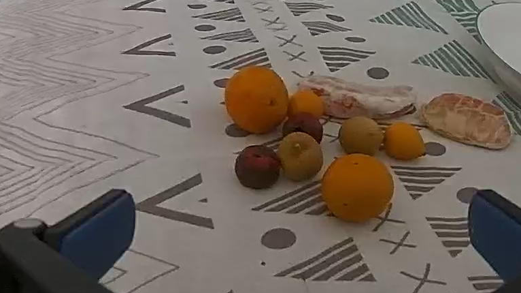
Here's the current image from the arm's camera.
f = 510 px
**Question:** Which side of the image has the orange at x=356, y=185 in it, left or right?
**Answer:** Right.

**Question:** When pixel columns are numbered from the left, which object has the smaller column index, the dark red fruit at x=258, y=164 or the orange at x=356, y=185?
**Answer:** The dark red fruit.

